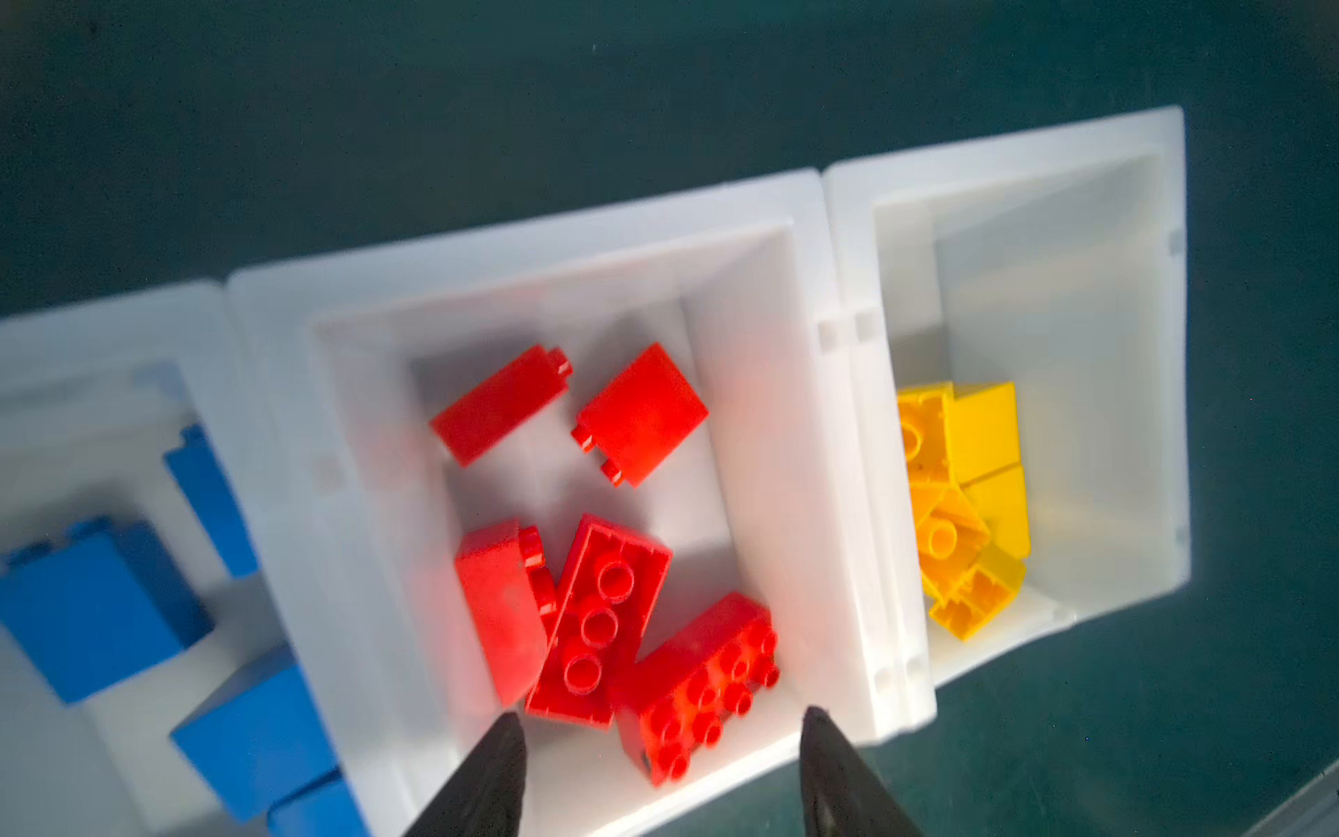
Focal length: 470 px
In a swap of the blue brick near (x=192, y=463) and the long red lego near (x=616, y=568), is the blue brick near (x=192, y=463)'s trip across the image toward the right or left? right
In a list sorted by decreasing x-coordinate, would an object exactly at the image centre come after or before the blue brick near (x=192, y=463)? before
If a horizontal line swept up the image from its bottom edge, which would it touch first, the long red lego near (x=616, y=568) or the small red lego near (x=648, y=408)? the long red lego
